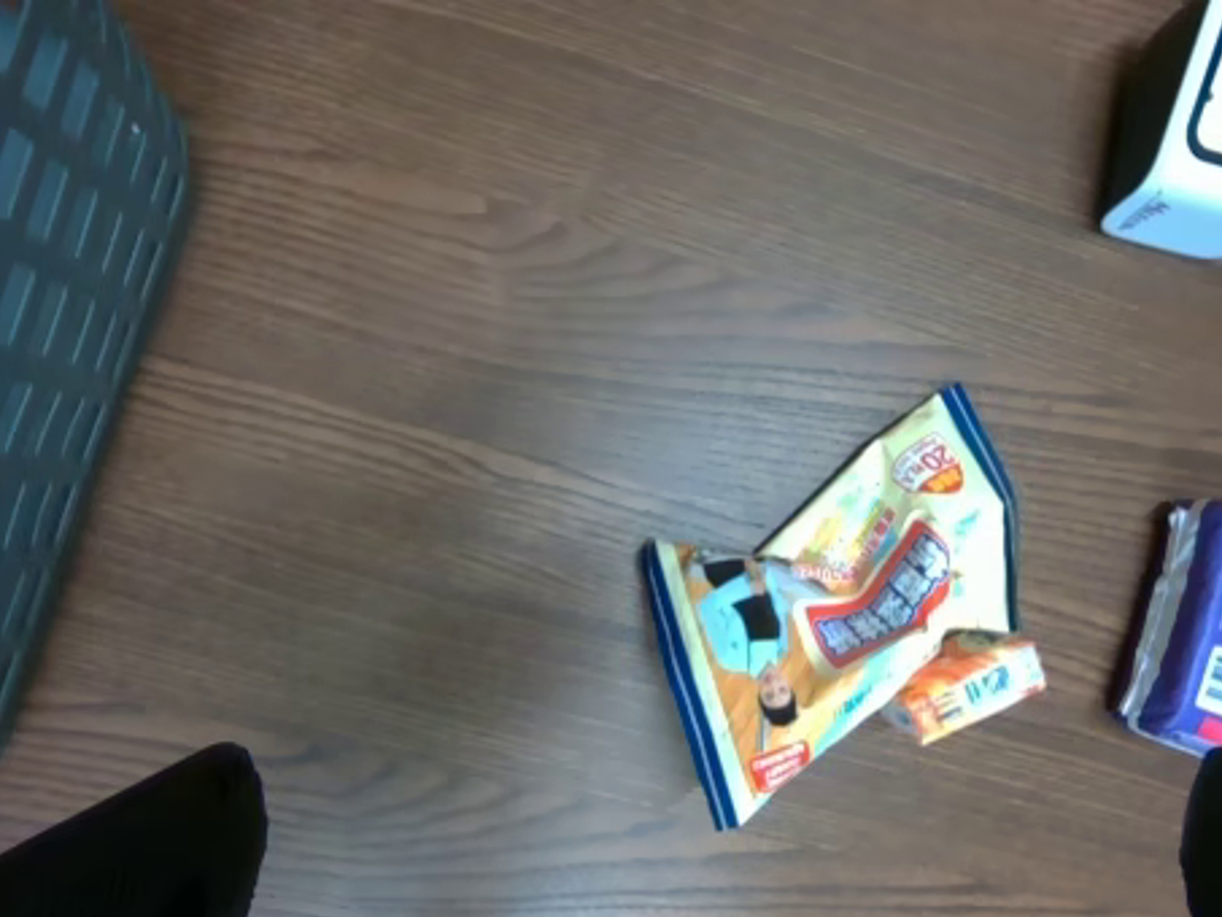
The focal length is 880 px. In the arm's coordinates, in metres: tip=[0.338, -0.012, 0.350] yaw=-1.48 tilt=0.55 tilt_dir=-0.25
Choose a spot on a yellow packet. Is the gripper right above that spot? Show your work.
Yellow packet: at (799, 624)
Spot straight below the gripper: (570, 591)
Error right in the picture ~ 0.106 m
Error up in the picture ~ -0.014 m
Picture right, in the arm's axes = (cos(yaw), sin(yaw)) = (cos(-1.48), sin(-1.48)) = (0.091, -0.996)
Picture up, in the arm's axes = (-sin(yaw), cos(yaw)) = (0.996, 0.091)
Move = error right * picture right + error up * picture up = 0.106 * (0.091, -0.996) + (-0.014) * (0.996, 0.091) = (-0.004, -0.107) m
Target = tip + move = (0.338, -0.012) + (-0.004, -0.107) = (0.334, -0.119) m
Distance to move = sqrt((-0.004)**2 + (-0.107)**2) = 0.107 m
Lined up (within 0.02 m)? 0.107 >= 0.02, so no
